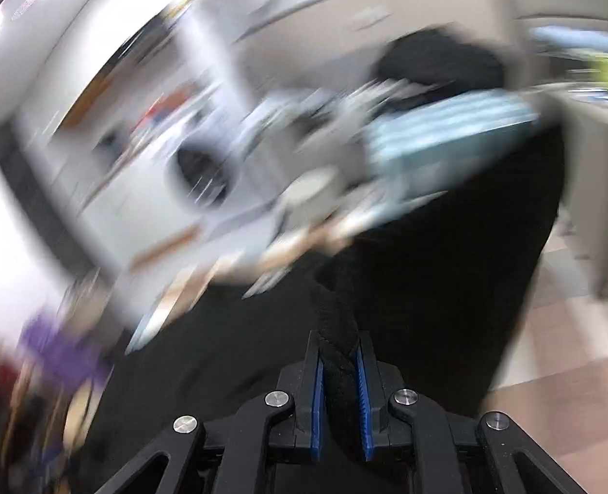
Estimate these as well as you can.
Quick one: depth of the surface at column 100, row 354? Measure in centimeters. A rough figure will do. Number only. 137
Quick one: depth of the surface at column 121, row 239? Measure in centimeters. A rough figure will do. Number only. 281
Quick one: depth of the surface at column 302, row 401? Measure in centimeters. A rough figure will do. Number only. 8
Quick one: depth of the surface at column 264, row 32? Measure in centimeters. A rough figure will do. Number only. 207
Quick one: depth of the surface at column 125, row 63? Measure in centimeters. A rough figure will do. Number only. 203
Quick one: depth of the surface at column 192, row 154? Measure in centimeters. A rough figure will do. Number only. 211
